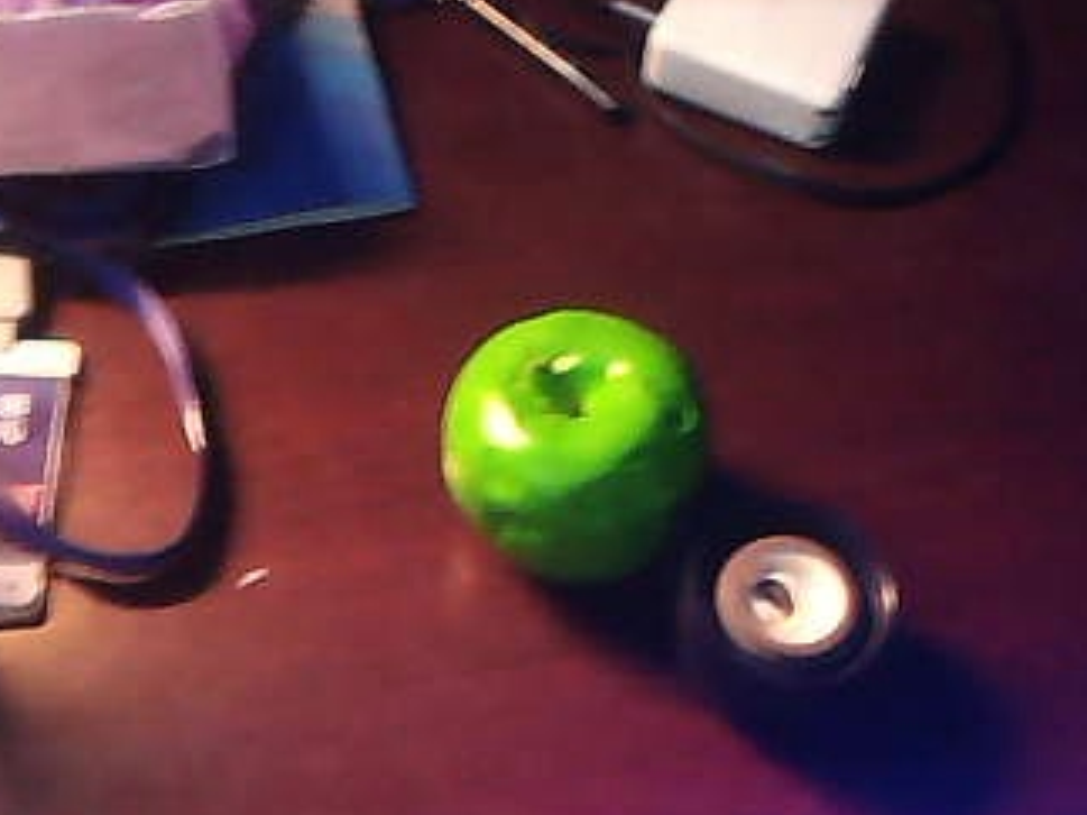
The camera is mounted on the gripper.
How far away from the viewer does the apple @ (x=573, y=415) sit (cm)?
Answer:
44.2 centimeters
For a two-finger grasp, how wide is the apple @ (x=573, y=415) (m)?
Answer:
0.077 meters
